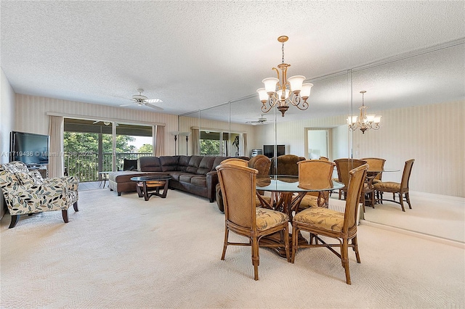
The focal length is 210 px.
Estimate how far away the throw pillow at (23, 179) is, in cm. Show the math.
Edge pixels: (15, 173), (34, 183)
Real span ≈ 30.8 cm
Span in the image = √((34 - 15)² + (183 - 173)²) = 21 px
Depth = focal length × real span / span in the image = 210 × 30.8 / 21 = 308.0 cm
